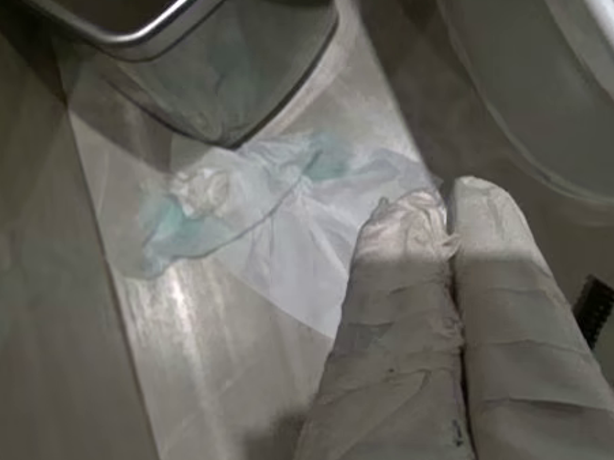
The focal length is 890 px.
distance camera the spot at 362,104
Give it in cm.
~78.9cm

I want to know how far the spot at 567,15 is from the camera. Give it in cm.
~36.5cm

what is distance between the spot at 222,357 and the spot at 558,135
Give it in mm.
~339mm

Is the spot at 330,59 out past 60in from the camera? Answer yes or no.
no

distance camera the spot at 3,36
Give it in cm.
~73.4cm

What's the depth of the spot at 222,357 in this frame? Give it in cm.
~77.1cm

